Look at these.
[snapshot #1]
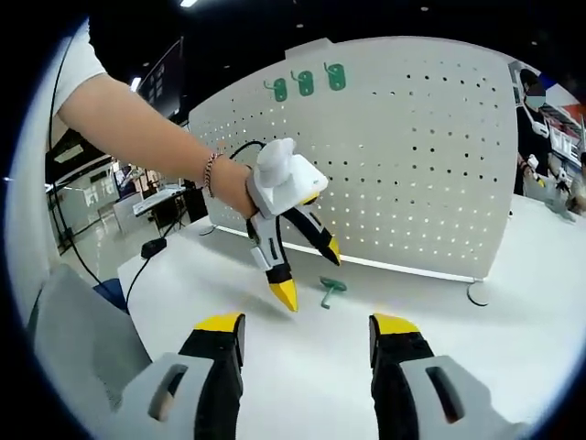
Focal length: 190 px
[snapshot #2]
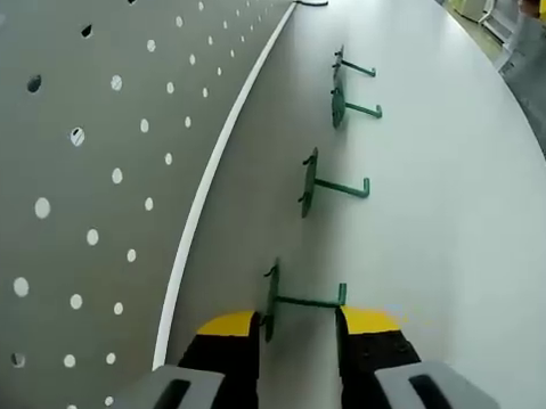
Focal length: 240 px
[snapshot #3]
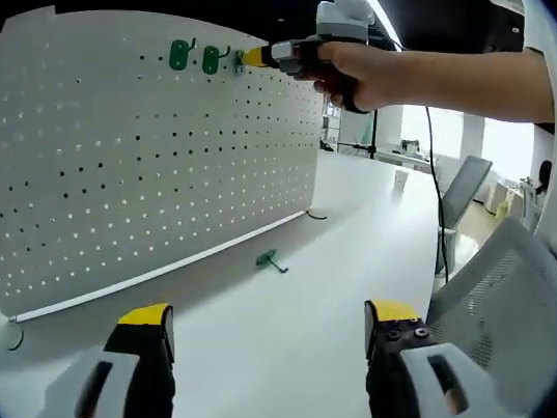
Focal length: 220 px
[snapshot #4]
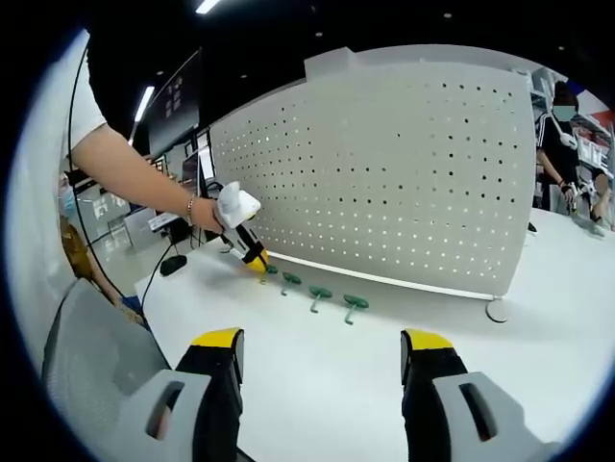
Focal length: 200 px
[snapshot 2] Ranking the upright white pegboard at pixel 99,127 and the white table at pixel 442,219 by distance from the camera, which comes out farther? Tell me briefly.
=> That would be the white table.
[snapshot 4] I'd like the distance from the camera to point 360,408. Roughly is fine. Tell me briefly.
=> It's roughly 16cm from the lens.
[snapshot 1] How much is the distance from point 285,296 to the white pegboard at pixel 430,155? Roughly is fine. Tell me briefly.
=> roughly 27cm
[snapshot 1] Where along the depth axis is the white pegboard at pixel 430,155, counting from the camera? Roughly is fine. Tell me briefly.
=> I'd estimate 21cm.
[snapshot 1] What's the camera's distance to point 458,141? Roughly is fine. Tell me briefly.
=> Point 458,141 sits about 18cm away.
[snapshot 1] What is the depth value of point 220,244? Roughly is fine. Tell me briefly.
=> 47cm or so.
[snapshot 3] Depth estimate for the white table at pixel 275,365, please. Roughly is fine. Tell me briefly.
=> Somewhere near 19cm.
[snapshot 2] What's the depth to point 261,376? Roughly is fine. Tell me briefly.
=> Close to 11cm.
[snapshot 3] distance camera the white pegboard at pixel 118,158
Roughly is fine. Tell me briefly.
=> Around 21cm.
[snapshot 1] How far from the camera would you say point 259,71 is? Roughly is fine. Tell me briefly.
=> Its depth is about 27cm.
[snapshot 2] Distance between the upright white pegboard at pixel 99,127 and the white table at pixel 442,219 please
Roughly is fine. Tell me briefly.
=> It comes to 19cm.
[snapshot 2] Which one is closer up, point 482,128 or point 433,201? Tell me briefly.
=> It's point 433,201.
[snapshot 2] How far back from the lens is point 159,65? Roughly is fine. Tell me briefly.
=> Maybe 9cm.
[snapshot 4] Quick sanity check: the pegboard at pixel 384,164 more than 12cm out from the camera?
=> Yes
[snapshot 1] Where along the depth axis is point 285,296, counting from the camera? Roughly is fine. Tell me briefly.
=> The depth is 23cm.
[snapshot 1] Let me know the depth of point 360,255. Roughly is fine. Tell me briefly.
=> Around 34cm.
